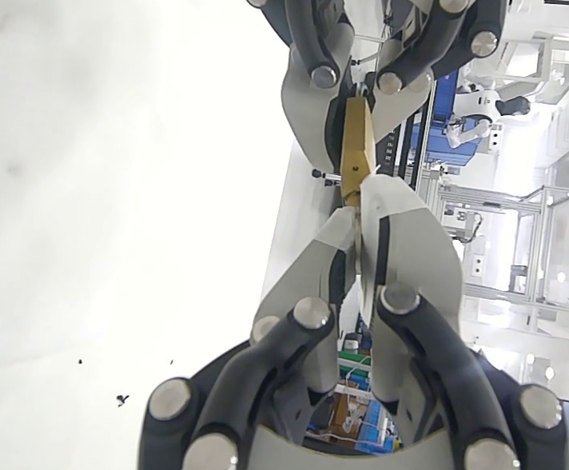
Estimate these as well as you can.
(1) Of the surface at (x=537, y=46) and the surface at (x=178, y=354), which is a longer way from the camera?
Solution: surface at (x=537, y=46)
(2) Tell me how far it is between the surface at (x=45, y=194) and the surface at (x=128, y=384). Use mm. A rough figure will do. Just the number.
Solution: 160
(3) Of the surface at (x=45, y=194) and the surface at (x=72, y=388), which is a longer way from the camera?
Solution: surface at (x=72, y=388)
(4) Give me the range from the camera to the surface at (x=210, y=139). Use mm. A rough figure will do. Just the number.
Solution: 333
